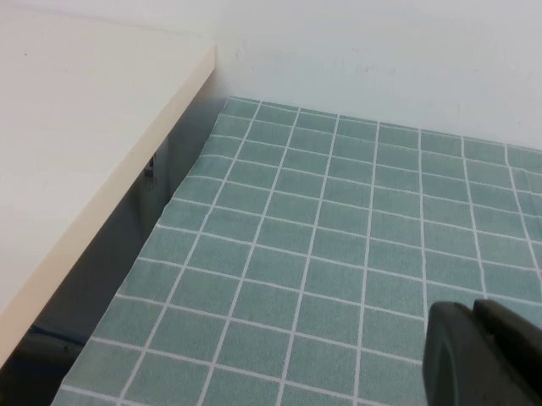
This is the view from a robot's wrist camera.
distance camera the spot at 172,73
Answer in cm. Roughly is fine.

52

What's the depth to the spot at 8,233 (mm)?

328

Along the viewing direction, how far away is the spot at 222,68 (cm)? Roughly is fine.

60

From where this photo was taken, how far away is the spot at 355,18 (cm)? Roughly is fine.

54

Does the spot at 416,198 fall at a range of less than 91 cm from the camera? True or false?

True

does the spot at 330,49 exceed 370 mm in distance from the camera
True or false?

True

